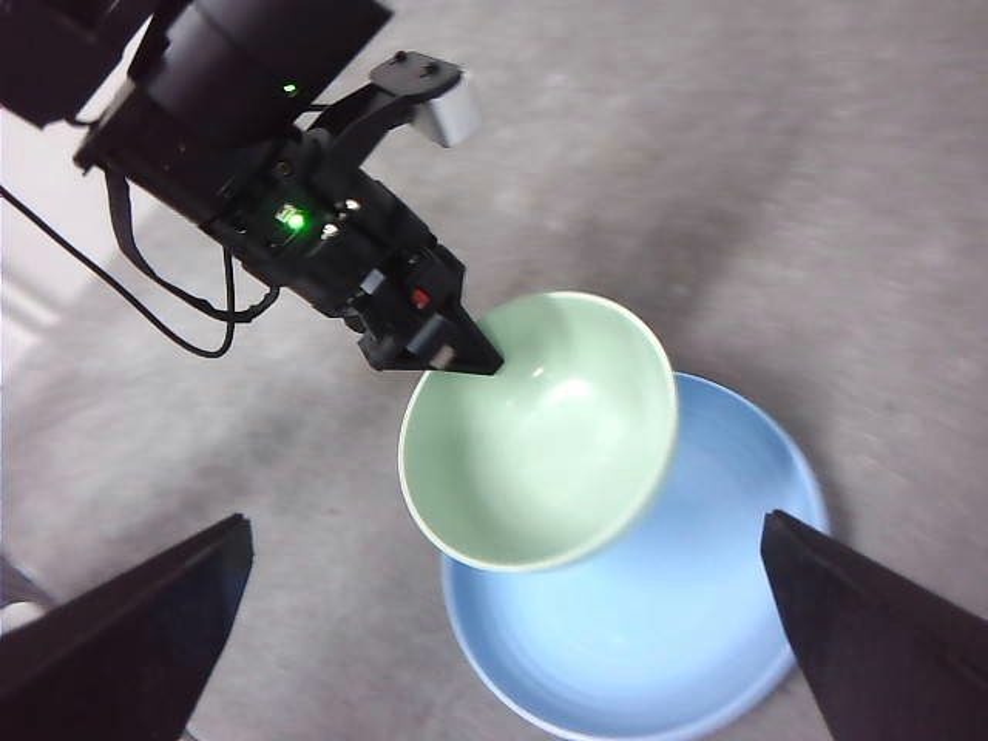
Horizontally, the gripper falls on this side of the green bowl seen at <530, 462> in the photo: left
To be in the horizontal centre of the wrist-camera image, the blue plate seen at <650, 639> would need to be nudged to the left.
Along the image's vertical axis, the green bowl seen at <530, 462> is displaced from the blue plate seen at <650, 639> in this direction: up.
